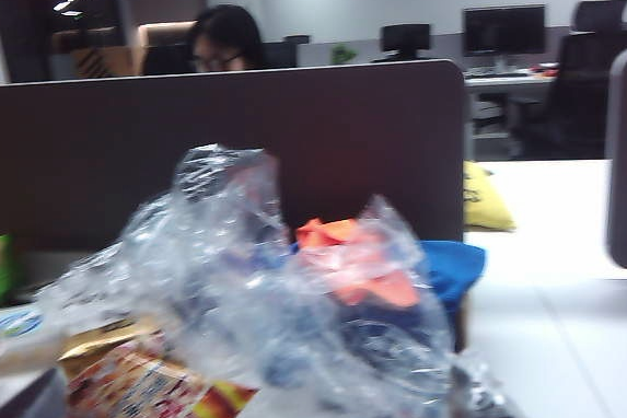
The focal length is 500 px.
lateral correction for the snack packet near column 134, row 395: left
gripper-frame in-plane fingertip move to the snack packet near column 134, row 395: left by 6.1 inches, down by 13.4 inches
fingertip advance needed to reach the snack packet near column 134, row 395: 8.9 inches
